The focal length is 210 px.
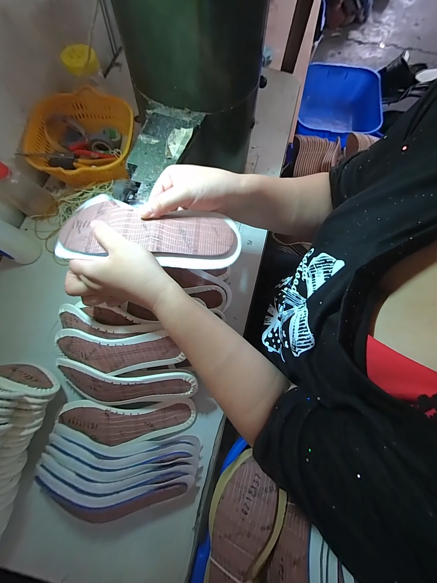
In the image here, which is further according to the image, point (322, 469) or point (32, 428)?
point (32, 428)

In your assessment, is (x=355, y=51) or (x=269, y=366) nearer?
(x=269, y=366)

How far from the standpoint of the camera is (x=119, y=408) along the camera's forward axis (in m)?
0.337

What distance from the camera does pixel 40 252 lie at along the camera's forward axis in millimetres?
427

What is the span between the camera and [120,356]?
0.302m

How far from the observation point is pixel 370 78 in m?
1.378

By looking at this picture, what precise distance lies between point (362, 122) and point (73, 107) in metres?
1.805

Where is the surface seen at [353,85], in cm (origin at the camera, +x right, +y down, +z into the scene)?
(90.0, -136.5, 140.6)

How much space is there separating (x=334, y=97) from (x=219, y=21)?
69.16 inches

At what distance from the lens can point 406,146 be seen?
19.2cm

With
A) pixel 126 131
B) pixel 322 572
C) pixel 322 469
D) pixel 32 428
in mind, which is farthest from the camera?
pixel 126 131

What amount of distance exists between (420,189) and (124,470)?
465mm

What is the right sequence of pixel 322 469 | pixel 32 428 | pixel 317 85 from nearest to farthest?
pixel 322 469, pixel 32 428, pixel 317 85

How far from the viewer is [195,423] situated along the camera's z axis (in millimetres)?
357

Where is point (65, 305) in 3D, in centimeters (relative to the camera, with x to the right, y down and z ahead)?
(-25.3, 2.4, 34.9)

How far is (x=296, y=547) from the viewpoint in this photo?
253 millimetres

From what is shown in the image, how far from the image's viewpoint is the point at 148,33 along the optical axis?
25.2cm

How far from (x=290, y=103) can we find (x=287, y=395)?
73.7 centimetres

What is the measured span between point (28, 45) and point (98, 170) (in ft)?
0.887

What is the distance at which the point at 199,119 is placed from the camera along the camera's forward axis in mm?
316

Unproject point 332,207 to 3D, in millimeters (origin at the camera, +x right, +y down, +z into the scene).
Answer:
(174, -128, 322)

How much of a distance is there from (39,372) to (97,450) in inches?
6.28

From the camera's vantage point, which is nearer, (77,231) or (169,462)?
(77,231)
